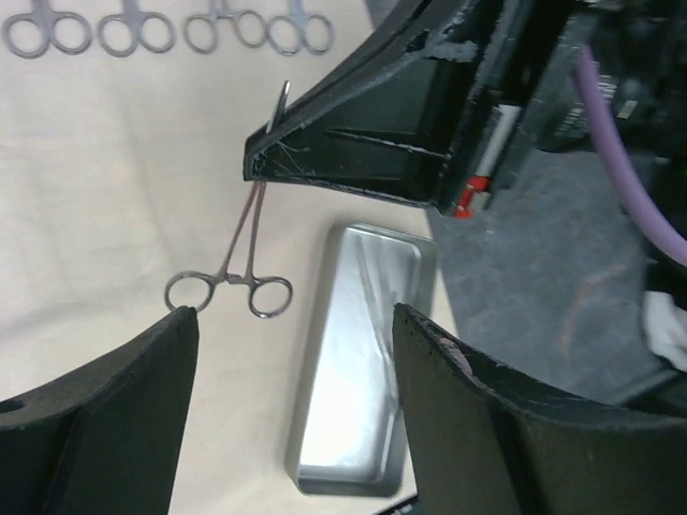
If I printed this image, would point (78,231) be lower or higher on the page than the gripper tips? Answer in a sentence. In the image, point (78,231) appears higher than the gripper tips.
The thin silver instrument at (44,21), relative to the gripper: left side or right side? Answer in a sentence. To grasp the thin silver instrument at (44,21), the jaws have to slide left.
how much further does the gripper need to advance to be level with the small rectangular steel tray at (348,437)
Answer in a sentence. The small rectangular steel tray at (348,437) lies ahead of the gripper tips, along the gripper axis, by 4.3 cm.
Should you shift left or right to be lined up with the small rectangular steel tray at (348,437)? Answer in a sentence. Relative to the gripper, the small rectangular steel tray at (348,437) is on the right.
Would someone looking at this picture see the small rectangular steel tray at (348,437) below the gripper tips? Yes.
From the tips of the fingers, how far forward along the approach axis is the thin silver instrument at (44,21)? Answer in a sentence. Along where the gripper points, the separation between its tips and the thin silver instrument at (44,21) is 23.6 cm.
